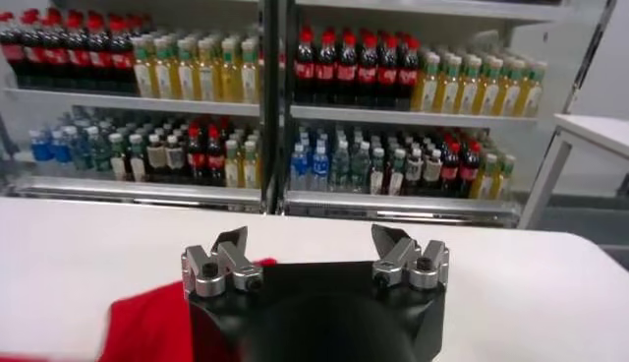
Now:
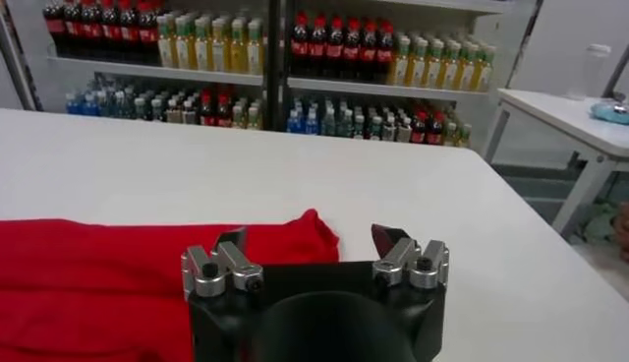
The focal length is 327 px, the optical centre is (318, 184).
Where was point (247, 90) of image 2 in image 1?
[244, 119]
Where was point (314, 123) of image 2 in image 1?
[324, 158]
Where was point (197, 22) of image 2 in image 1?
[180, 43]
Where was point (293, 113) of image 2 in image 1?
[298, 147]
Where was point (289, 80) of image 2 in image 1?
[292, 108]
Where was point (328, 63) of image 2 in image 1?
[340, 87]
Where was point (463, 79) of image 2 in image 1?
[505, 102]
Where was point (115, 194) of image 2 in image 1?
out of view
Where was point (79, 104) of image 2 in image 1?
[45, 142]
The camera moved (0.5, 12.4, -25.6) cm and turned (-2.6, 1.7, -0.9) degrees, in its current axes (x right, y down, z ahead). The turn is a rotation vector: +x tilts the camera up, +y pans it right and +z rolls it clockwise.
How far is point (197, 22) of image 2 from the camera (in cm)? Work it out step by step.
Match in image 1: (180, 43)
Lens distortion: small
Corrected for the turn = (180, 43) rotated by (2.6, -1.7, 0.9) degrees = (168, 21)
Disparity in x = 168 − 197 = -29 px
Pixels from centre = 168 − 318 = -150 px
Depth = (focal length × move right − pixels from centre × move ahead) ÷ disparity = (327 × 0.5 − (-150) × (-25.6)) ÷ (-29) = (163.5 − 3840) ÷ (-29) = -3676.5 ÷ (-29) = 126.8 cm
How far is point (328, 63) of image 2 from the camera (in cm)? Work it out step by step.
Match in image 1: (340, 87)
Lens distortion: small
Corrected for the turn = (340, 87) rotated by (2.6, -1.7, 0.9) degrees = (332, 71)
Disparity in y = 71 − 63 = 8 px, too small to triangulate
Depth by eye ≈ 137.0 cm
